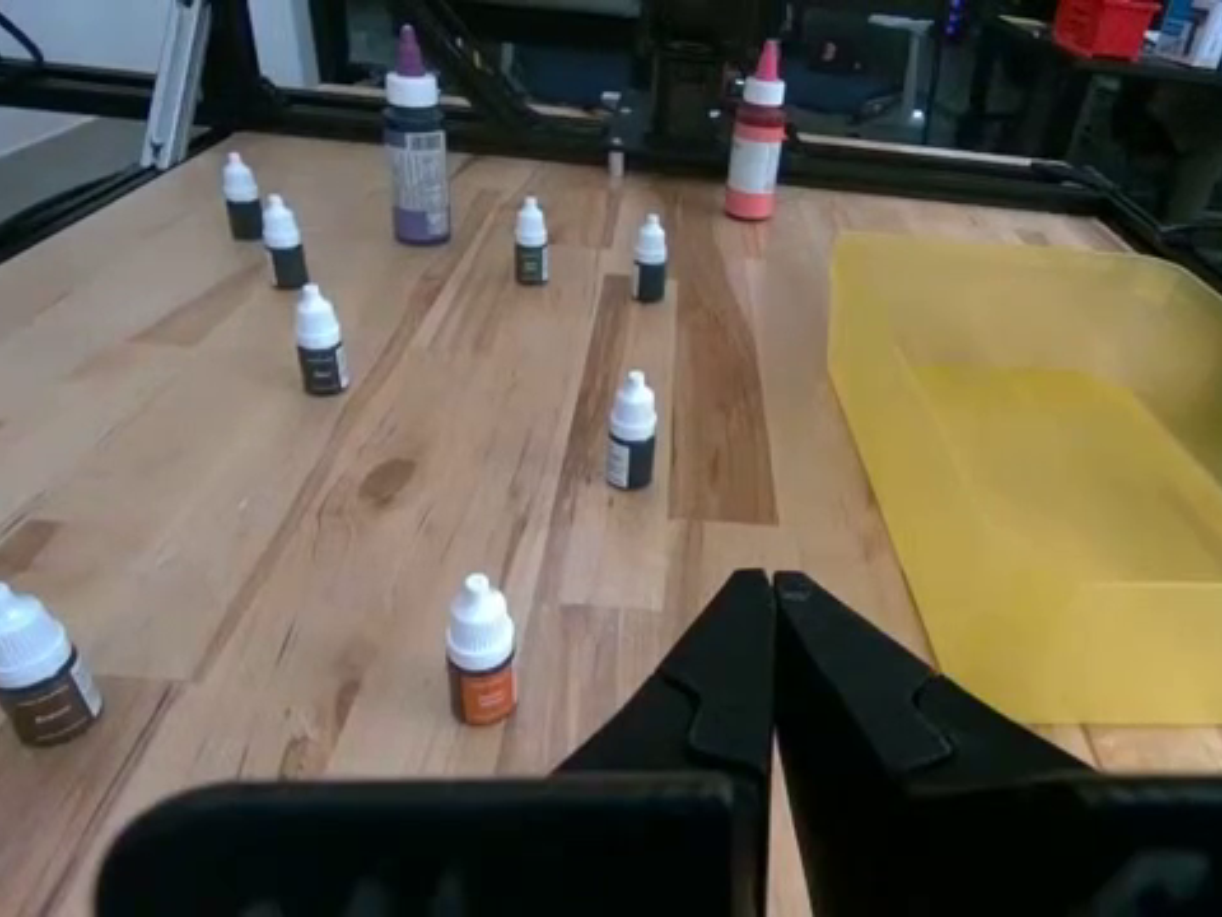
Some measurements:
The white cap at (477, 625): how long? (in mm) Somewhere around 27 mm.
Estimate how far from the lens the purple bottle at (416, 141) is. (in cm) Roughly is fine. I'd estimate 49 cm.
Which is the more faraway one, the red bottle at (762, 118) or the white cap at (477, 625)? The red bottle.
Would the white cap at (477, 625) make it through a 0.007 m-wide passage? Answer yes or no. no
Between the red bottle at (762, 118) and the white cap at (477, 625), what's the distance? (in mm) I'd say 475 mm.
